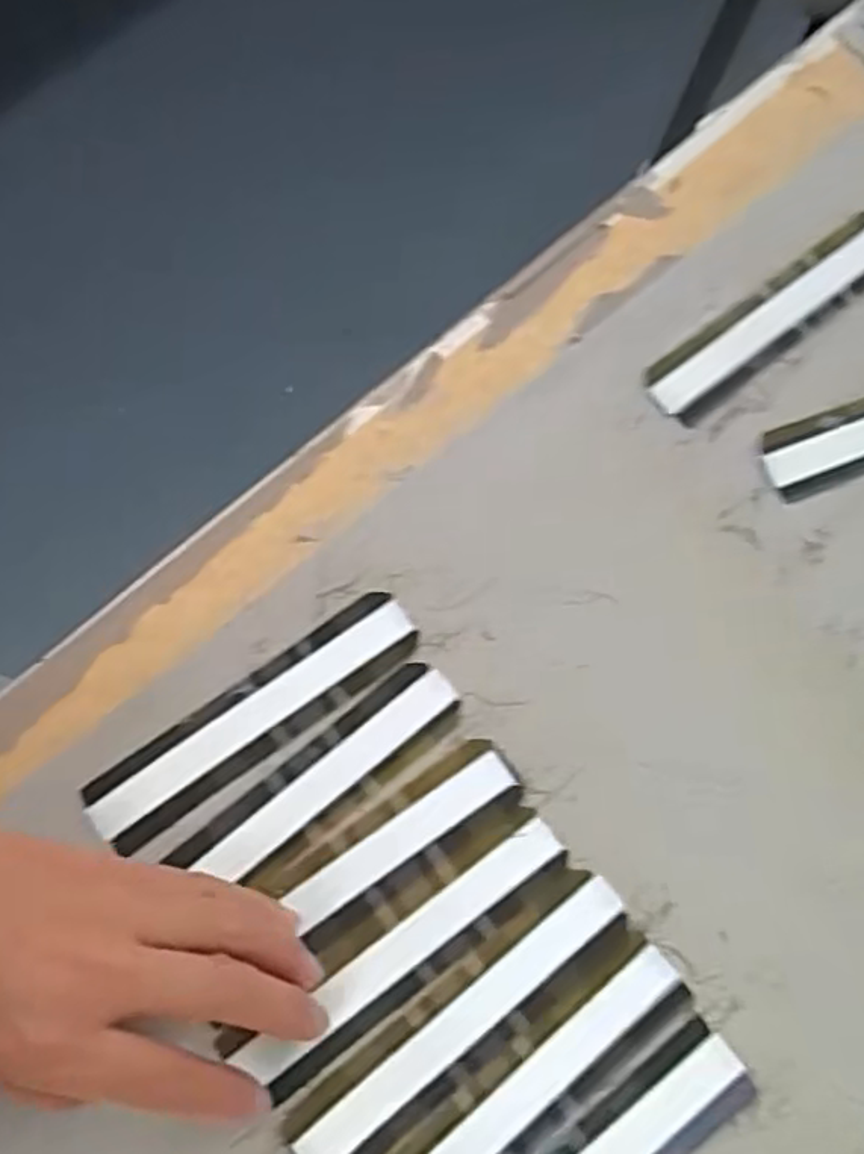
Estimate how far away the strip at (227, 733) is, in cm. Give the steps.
Endpoints: (88, 821), (399, 605)
Physical size ~ 14.8 cm
Apparent size = sqrt((399 - 88)**2 + (821 - 605)**2) = 379 px
Focal length ~ 960 px
Depth = focal length * physical size / apparent size = 960 * 14.8 / 379 = 37.5 cm
